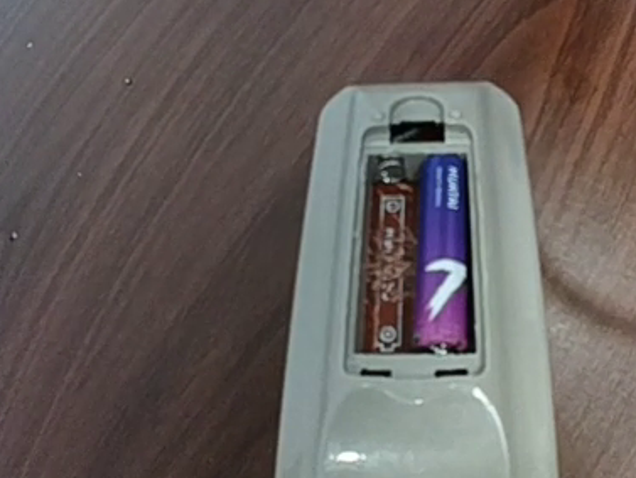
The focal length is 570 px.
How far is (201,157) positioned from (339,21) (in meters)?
0.080

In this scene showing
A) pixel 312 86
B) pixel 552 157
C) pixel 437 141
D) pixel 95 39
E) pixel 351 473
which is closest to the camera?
pixel 351 473

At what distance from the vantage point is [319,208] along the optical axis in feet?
0.382

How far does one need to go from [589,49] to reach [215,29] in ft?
0.548

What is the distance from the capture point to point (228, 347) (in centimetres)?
19.7

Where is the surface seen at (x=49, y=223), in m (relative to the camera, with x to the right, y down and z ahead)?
(-0.132, -0.007, 0.258)

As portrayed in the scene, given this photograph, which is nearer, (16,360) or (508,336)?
(508,336)

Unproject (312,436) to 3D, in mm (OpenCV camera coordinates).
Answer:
(-1, 33, 90)

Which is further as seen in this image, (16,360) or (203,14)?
(203,14)

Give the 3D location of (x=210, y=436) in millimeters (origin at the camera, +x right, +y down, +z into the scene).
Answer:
(-39, 69, 189)

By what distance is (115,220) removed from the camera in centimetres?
23.9

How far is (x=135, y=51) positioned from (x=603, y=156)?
22.7cm

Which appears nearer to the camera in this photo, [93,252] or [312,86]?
[312,86]

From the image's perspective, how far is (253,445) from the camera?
18.2cm

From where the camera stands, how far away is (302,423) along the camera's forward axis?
92 millimetres

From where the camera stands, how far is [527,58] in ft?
0.609

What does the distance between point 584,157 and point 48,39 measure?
1.035 feet

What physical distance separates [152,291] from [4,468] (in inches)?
4.75

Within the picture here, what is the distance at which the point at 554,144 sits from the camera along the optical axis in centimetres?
17.2

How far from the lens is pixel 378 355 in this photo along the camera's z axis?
95mm

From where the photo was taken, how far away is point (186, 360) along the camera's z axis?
20.2cm

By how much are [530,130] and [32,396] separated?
23.4 centimetres

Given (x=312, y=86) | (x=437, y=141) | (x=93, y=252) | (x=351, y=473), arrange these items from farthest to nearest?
(x=93, y=252)
(x=312, y=86)
(x=437, y=141)
(x=351, y=473)
